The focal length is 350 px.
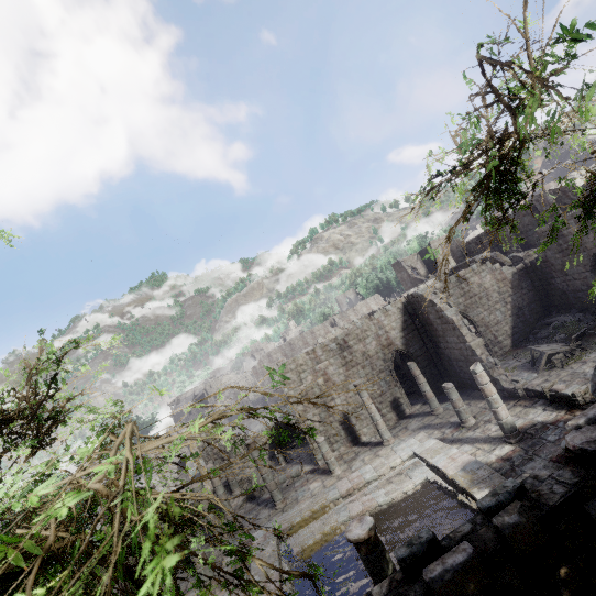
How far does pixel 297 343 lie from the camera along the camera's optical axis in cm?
7232

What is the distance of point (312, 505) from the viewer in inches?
667

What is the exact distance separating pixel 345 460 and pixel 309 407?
149 inches

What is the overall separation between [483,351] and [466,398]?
3.47 meters

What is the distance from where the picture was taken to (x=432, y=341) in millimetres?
23496

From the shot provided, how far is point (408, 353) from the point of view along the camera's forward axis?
2399 cm

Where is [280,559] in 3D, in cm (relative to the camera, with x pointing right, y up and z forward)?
(-68, -1088, 1483)

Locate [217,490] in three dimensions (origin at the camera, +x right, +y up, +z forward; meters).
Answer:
(-5.05, -12.18, 22.60)

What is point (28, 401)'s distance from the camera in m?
4.17

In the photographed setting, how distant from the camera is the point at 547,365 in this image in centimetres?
1916

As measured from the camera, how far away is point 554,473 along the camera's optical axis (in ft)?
14.7

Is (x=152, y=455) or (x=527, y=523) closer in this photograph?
(x=527, y=523)

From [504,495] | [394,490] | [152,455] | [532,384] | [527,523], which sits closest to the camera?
[527,523]

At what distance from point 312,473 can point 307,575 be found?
71.7ft

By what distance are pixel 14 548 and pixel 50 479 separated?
1.29 metres

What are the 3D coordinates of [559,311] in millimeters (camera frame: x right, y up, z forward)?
(18269, -985, 23752)

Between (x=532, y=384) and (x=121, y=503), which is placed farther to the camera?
(x=532, y=384)

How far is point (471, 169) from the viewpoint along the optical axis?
3.11 m

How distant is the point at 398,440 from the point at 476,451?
5.97 m

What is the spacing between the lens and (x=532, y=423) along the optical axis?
47.0 ft

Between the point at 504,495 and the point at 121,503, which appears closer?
the point at 121,503

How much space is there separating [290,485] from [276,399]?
47.9 meters

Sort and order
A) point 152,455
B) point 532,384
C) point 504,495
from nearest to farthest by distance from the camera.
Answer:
point 504,495, point 532,384, point 152,455
